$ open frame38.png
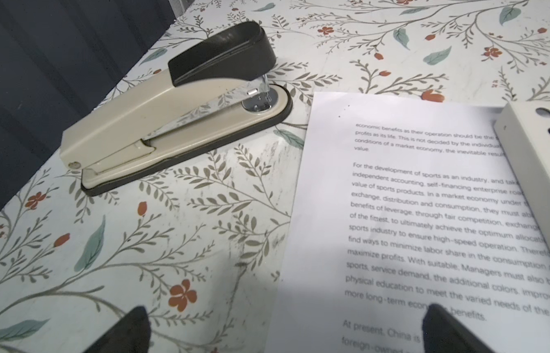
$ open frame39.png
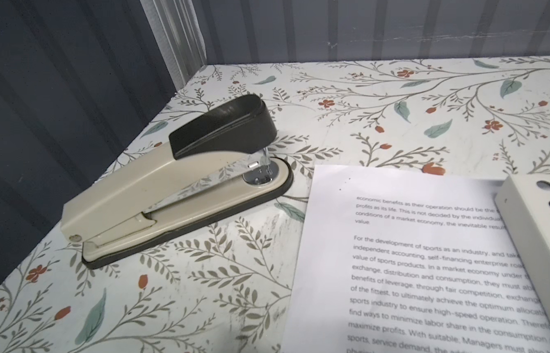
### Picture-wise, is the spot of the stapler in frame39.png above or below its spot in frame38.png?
Below

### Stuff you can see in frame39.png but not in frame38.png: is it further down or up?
Up

